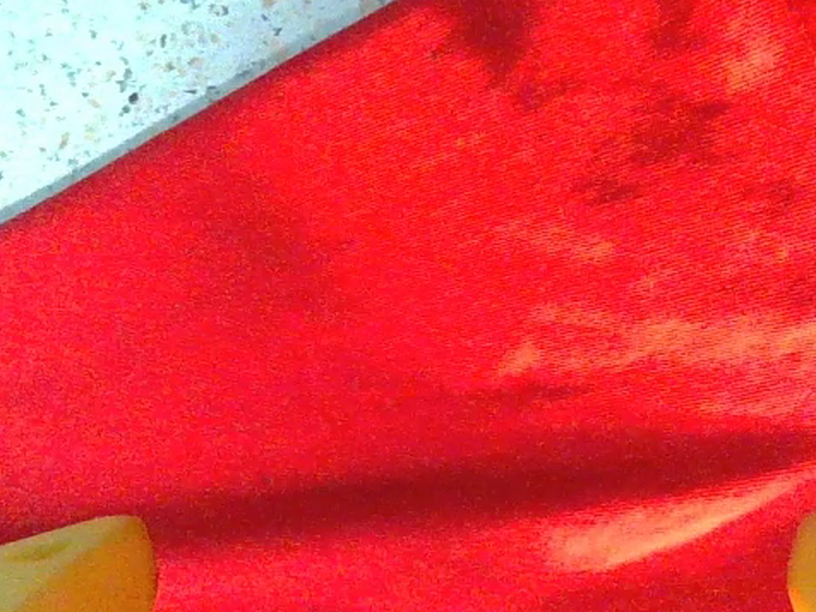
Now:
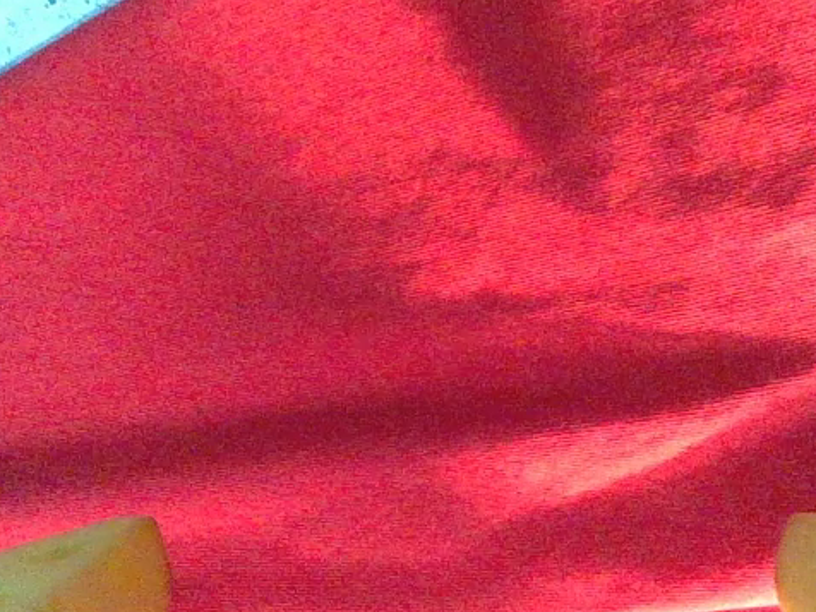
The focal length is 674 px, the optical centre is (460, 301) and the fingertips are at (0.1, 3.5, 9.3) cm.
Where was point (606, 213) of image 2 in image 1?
[638, 310]
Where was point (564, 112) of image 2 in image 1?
[597, 218]
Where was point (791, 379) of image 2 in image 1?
[815, 462]
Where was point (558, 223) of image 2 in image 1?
[593, 318]
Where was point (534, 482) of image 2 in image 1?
[575, 554]
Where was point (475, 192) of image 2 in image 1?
[518, 289]
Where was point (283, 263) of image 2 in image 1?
[336, 351]
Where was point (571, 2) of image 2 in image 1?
[601, 120]
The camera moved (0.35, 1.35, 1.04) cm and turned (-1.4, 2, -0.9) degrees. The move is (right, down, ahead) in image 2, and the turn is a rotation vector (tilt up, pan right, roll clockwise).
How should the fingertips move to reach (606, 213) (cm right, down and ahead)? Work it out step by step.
In image 1: (638, 310)
Lens distortion: small
With the camera's turn undone = (638, 310) rotated by (1.4, -2, 0.9) degrees = (613, 296)
Parallax in y = 296 - 213 = 83 px
Pixels from centre = 296 - 301 = -5 px
Depth = (focal length * move down - pixels from centre * move ahead) / parallax = (674 * 1.35 - (-5) * 1.04) / 83 = (909.9 - (-5.2)) / 83 = 915.1 / 83 = 11.0 cm
Right of the camera = (x - centre x) * depth / focal length = (606 - 460) * 11.0 / 674 = 2.4 cm
Down from the camera = (y - centre y) * depth / focal length = (213 - 301) * 11.0 / 674 = -1.4 cm
Offset = (right, down, depth) - fingertips = (2.4, -1.4, 11.0) - (0.1, 3.5, 9.3) = (2.3, -4.9, 1.7) cm
Would closing now pinch that exact spot? no
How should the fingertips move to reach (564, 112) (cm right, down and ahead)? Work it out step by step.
In image 1: (597, 218)
Lens distortion: small
With the camera's turn undone = (597, 218) rotated by (1.4, -2, 0.9) degrees = (574, 204)
Parallax in y = 204 - 112 = 92 px
Pixels from centre = 204 - 301 = -97 px
Depth = (focal length * move down - pixels from centre * move ahead) / parallax = (674 * 1.35 - (-97) * 1.04) / 92 = (909.9 - (-100.88)) / 92 = 1010.78 / 92 = 11.0 cm
Right of the camera = (x - centre x) * depth / focal length = (564 - 460) * 11.0 / 674 = 1.7 cm
Down from the camera = (y - centre y) * depth / focal length = (112 - 301) * 11.0 / 674 = -3.1 cm
Offset = (right, down, depth) - fingertips = (1.7, -3.1, 11.0) - (0.1, 3.5, 9.3) = (1.6, -6.6, 1.7) cm
Would closing now pinch that exact spot? no
